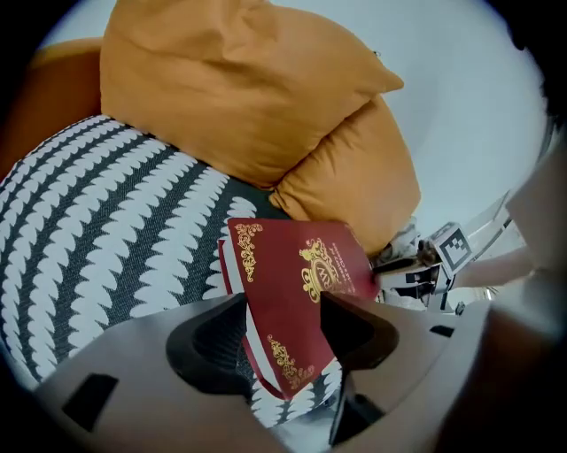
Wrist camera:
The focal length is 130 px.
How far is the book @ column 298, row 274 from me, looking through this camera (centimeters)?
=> 14.3
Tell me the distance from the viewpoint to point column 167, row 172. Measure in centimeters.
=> 15.8
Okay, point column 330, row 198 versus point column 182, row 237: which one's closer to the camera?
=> point column 182, row 237
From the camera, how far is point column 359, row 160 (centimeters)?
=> 22.8
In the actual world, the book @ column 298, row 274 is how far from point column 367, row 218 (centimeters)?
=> 28.0
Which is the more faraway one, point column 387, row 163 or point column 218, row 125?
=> point column 387, row 163
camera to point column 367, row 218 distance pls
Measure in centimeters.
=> 31.7
